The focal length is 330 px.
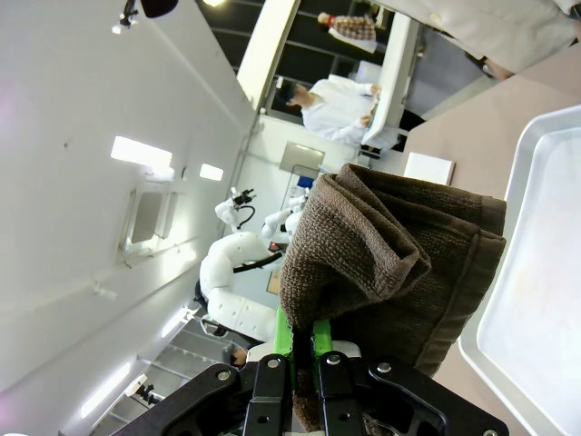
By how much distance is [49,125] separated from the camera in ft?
4.856

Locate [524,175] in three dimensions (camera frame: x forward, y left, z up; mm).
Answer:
(395, -338, 70)

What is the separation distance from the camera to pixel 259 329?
0.983 m

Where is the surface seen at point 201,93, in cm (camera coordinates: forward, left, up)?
(344.9, 99.5, 147.1)

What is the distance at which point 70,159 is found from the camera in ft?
5.799

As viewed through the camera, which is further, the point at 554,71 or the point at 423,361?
the point at 554,71

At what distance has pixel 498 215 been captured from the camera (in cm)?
13.3

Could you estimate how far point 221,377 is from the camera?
0.094 m

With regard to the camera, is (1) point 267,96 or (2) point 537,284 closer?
(2) point 537,284

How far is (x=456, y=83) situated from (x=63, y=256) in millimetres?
3590

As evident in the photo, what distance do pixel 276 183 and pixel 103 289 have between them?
157.02 inches

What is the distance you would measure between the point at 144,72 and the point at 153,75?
0.499ft

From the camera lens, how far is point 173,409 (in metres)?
0.079

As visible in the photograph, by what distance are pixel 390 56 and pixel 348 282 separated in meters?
2.227

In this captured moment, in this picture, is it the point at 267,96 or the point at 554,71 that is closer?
the point at 554,71

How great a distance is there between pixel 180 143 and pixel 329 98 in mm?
1811

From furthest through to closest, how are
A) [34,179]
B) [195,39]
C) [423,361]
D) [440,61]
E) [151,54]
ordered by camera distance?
[440,61], [195,39], [151,54], [34,179], [423,361]

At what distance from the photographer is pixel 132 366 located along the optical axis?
3.369 metres

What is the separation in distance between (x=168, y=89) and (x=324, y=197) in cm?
307.7

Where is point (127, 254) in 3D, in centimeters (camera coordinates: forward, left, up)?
(284.3, 152.1, -28.4)

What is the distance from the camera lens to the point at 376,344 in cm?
14.1

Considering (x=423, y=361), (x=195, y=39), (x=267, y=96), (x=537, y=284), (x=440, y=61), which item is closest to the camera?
(x=423, y=361)

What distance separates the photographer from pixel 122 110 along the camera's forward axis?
2.162 m
